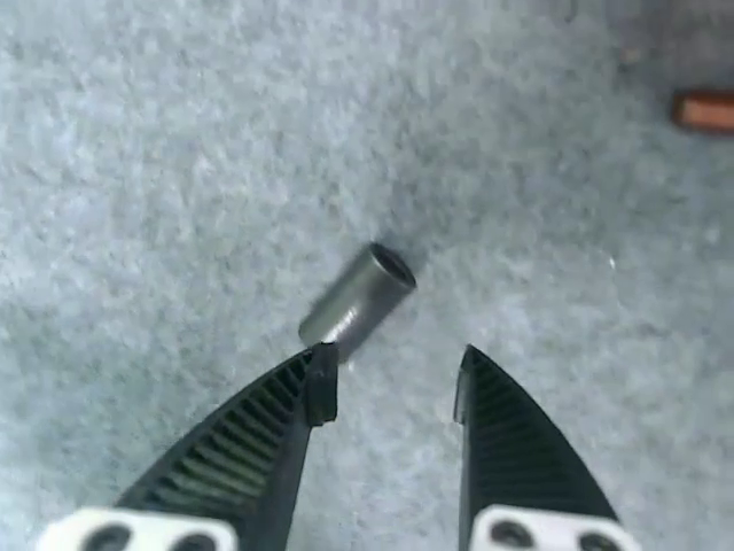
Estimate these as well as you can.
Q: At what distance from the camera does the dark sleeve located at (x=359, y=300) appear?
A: 14.1 centimeters from the camera.
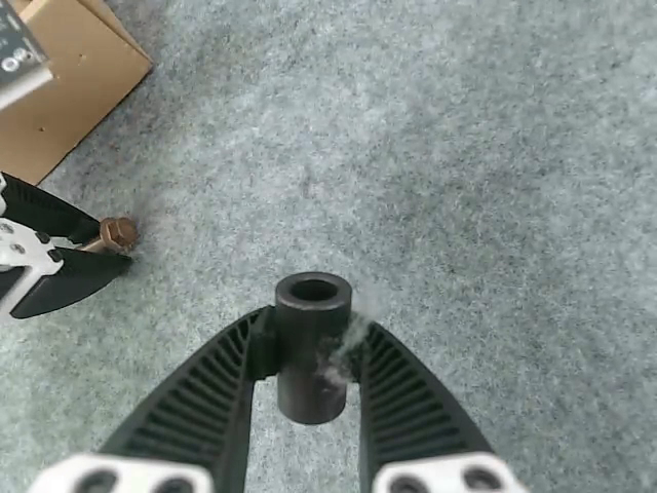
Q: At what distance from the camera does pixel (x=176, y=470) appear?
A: 7.5 centimeters from the camera.
